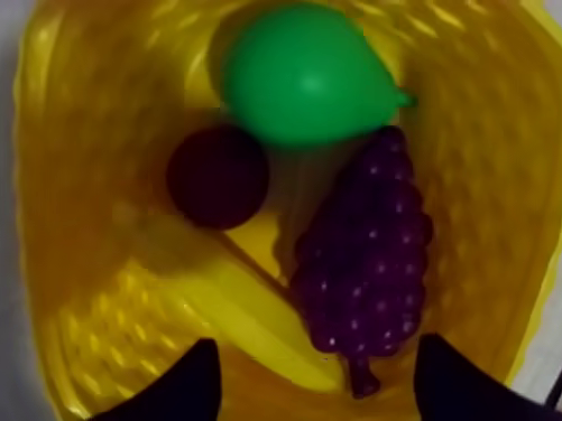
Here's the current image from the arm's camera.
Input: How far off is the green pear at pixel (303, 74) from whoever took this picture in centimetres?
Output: ~16.9 cm
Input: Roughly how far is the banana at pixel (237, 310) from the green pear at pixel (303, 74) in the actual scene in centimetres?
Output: ~12.2 cm
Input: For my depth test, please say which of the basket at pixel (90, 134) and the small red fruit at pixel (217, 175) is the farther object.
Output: the small red fruit
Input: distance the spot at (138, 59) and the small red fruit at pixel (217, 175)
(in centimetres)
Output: ~6.9 cm
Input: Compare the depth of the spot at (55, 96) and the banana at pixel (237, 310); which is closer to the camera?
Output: the spot at (55, 96)
